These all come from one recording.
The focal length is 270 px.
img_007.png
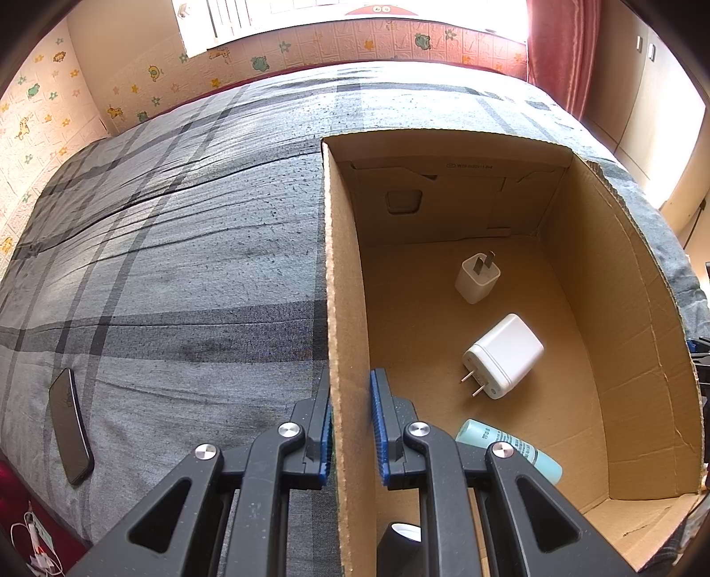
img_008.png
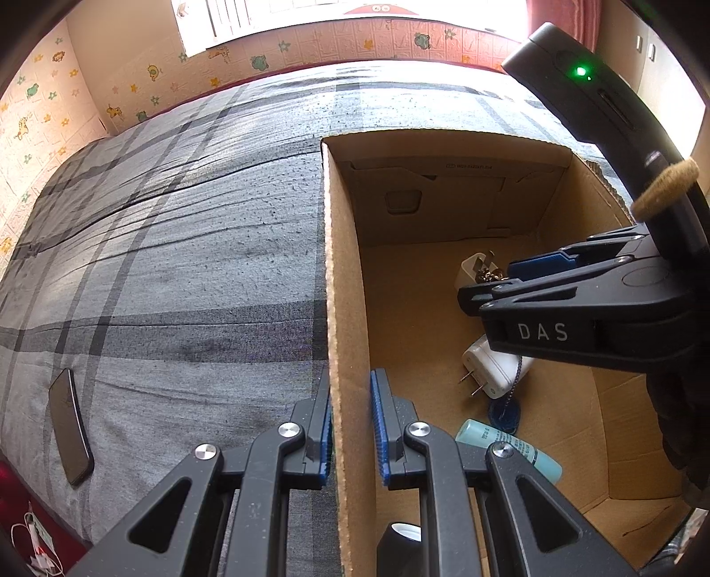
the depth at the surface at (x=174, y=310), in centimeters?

about 23.8 cm

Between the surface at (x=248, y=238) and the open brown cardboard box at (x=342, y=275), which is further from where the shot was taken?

the surface at (x=248, y=238)

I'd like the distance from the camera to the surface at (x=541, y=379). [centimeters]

about 17.3 cm

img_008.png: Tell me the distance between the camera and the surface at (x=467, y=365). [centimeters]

about 17.7 cm

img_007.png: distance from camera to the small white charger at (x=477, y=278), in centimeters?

about 19.0 cm

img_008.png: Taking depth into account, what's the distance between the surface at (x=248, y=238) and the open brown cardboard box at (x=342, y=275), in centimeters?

about 19.9 cm

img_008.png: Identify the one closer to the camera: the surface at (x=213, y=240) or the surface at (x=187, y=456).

the surface at (x=187, y=456)

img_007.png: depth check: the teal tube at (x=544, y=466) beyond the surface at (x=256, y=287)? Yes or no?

no

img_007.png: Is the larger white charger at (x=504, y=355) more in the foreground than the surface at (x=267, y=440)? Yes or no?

no

